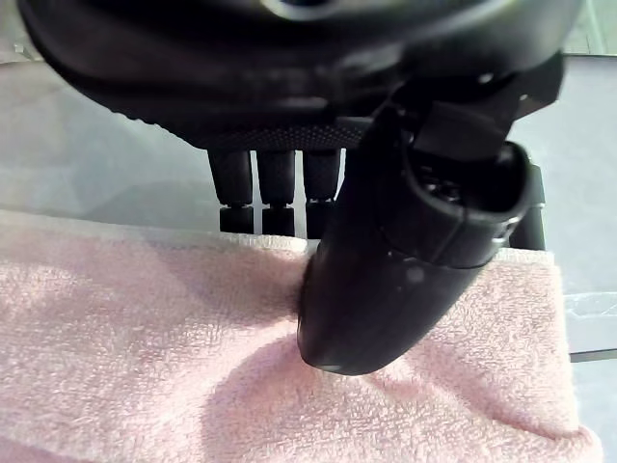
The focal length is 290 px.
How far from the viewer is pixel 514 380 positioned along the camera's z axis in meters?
0.097

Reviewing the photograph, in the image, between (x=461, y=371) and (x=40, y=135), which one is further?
(x=40, y=135)

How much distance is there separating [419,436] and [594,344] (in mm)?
149

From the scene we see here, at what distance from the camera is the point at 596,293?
173 mm

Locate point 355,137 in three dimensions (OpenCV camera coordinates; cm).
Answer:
(0.8, -2.6, 7.1)

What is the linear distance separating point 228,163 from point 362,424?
3.73 inches

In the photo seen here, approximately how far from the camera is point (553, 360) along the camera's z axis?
0.101 metres

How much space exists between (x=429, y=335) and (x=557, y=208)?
0.142 metres

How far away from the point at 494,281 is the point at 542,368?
0.033m

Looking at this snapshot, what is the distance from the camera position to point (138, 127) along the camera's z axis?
0.564 ft

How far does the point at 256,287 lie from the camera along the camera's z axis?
9.3 cm

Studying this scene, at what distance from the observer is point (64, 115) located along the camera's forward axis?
17.1 cm

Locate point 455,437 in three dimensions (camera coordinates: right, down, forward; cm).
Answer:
(4.2, 6.0, 9.3)

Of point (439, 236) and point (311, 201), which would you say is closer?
point (439, 236)

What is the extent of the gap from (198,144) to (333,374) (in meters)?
0.078

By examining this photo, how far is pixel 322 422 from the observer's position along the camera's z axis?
3.49 inches

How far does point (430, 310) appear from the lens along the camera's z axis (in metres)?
0.061

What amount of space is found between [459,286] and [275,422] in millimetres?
68

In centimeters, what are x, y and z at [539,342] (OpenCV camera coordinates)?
(7.4, 3.3, 10.0)

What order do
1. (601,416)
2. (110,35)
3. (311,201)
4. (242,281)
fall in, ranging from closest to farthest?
(110,35) < (242,281) < (311,201) < (601,416)

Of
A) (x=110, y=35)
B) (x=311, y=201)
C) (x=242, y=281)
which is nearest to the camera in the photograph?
(x=110, y=35)

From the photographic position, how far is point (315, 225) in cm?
11.8

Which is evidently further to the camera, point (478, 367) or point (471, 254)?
point (478, 367)
